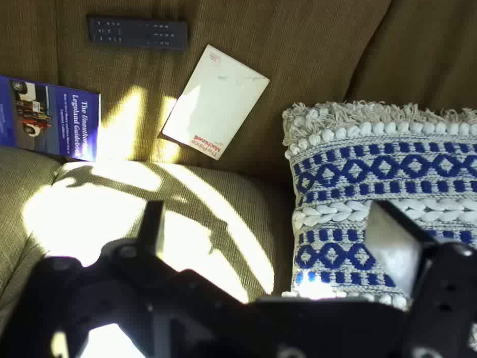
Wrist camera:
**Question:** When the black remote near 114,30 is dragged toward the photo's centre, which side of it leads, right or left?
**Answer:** right

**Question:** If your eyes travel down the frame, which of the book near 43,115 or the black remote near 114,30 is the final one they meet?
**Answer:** the book

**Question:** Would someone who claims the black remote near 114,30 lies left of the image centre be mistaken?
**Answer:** no

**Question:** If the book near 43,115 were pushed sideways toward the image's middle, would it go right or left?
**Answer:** right

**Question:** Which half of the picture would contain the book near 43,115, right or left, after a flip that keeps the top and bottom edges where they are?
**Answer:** right

